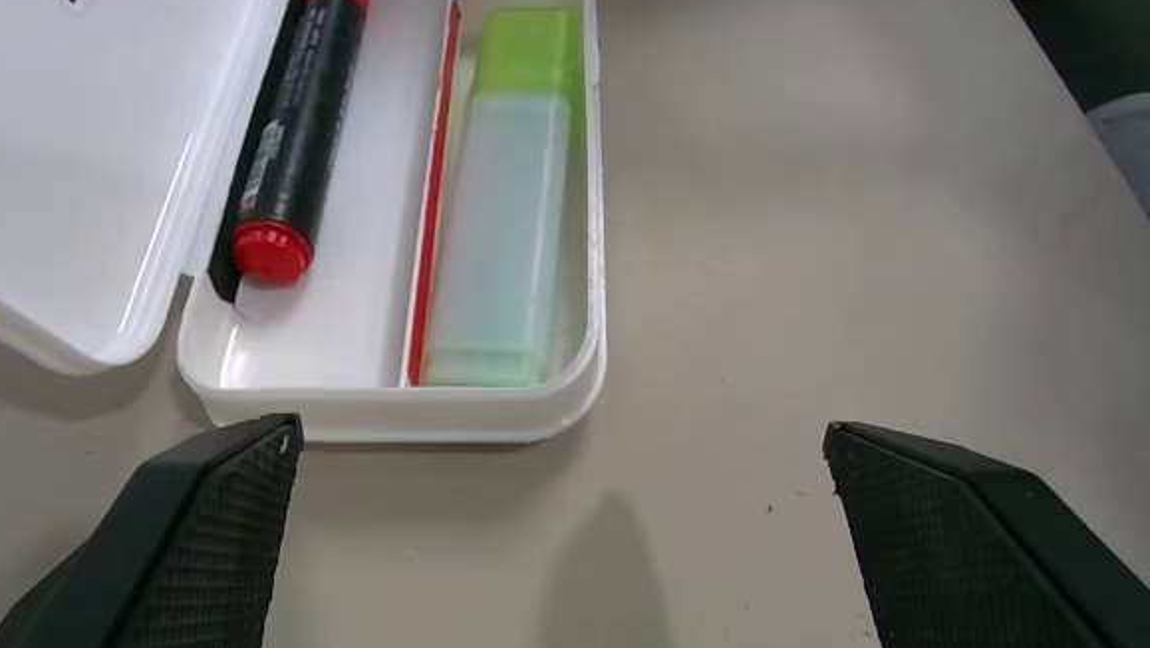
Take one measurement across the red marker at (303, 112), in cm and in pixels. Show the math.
Physical span: about 1.8 cm
Opposite edges: (272, 105), (342, 121)
Span in the image = sqrt((342 - 272)^2 + (121 - 105)^2) = 72 px
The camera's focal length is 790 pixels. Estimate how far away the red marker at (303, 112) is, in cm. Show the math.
Depth = focal length * physical span / span in the image = 790 * 1.8 / 72 = 19.8 cm
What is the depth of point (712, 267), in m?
0.178
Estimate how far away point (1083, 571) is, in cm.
6.4
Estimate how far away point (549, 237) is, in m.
0.175
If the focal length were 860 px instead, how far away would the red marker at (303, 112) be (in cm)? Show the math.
Depth = focal length * physical span / span in the image = 860 * 1.8 / 72 = 21.5 cm
